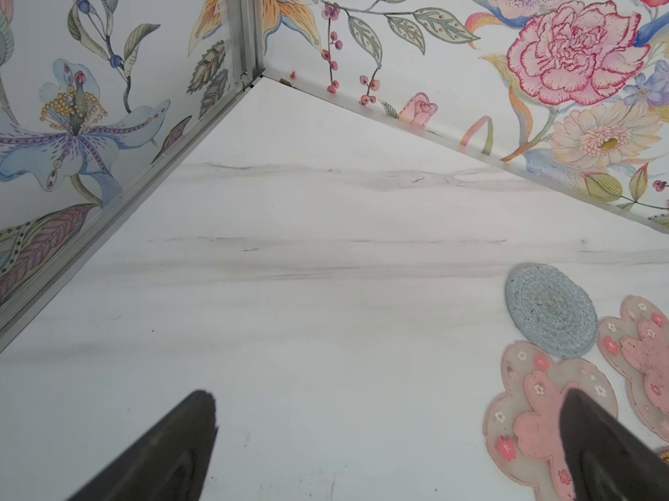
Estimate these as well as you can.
what's the side-to-side gap from the fingers to the grey coaster located at (550,307)
(in mm) Reply in plain English. Answer: 187 mm right, more or less.
Give me the range from the camera to the grey coaster located at (550,307). (in mm) Reply in plain English. Answer: Somewhere near 404 mm.
